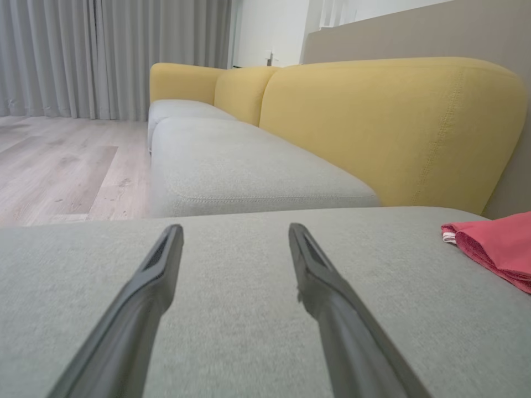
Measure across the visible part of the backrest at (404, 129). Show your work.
Physical span ≈ 106.9 cm
Opposite edges: (261, 116), (517, 140)
Span in pixels = √((517 − 261)² + (140 − 116)²) = 257 px
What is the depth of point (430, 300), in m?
0.24
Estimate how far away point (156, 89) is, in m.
2.46
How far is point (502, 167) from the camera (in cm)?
67.6
